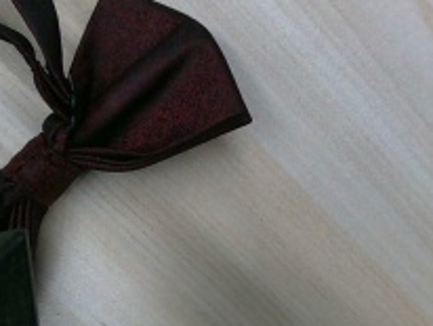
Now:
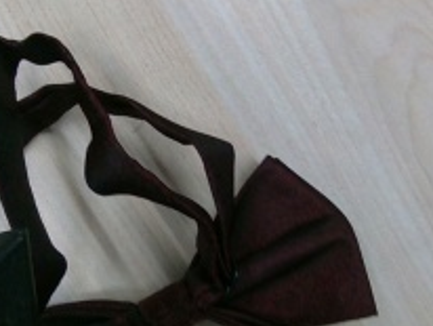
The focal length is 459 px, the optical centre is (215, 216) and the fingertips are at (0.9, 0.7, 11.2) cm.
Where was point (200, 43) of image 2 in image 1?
out of view
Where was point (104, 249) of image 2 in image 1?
out of view
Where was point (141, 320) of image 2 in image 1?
[2, 177]
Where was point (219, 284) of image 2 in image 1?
[65, 117]
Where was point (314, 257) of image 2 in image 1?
[172, 73]
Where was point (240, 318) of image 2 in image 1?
[105, 154]
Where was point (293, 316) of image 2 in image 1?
[162, 140]
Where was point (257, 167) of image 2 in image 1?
out of view
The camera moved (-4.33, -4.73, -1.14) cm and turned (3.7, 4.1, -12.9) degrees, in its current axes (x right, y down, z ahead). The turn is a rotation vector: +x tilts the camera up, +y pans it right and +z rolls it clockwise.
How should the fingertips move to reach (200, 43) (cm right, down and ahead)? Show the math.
Same point in image 1: out of view, so can't triangulate
Depth by eye ~ 15.4 cm
Right of the camera = (x - centre x) * depth / focal length = (200 - 215) * 15.4 / 459 = -0.5 cm
Down from the camera = (y - centre y) * depth / focal length = (43 - 216) * 15.4 / 459 = -5.8 cm
From the fingertips = (right, down, depth) - fingertips = (-0.5, -5.8, 15.4) - (0.9, 0.7, 11.2) = (-1.4, -6.5, 4.2) cm
Would the fingertips close on that exact spot? no
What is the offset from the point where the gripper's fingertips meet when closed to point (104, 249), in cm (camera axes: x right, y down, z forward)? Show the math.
Same point in image 1: out of view, so can't triangulate
Depth by eye ~ 15.1 cm
Right of the camera = (x - centre x) * depth / focal length = (104 - 215) * 15.1 / 459 = -3.7 cm
Down from the camera = (y - centre y) * depth / focal length = (249 - 216) * 15.1 / 459 = 1.1 cm
From the fingertips = (right, down, depth) - fingertips = (-3.7, 1.1, 15.1) - (0.9, 0.7, 11.2) = (-4.6, 0.4, 3.9) cm
Would the fingertips close on that exact spot? no
